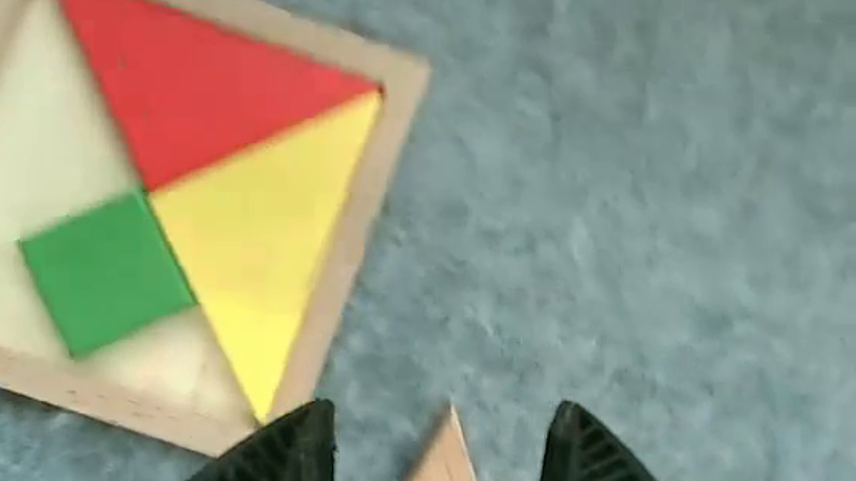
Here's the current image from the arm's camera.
Prompt: relative to the green square, is the yellow triangle at (249, 220) left or right in the picture?
Response: Right.

Prompt: If the red triangle at (195, 91) were slid to the yellow triangle at (249, 220), which way would it move in the image, down or up?
Response: Down.

Prompt: Considering only width, is the green square too wide to pass between fingers opened to 2.3 centimeters? (yes/no)
Response: Yes.

Prompt: Starting at the red triangle at (195, 91) in the picture, would you move down or up to reach the green square?
Response: Down.

Prompt: left or right: which way should the red triangle at (195, 91) move to be centred horizontally in the shot?
Response: Right.

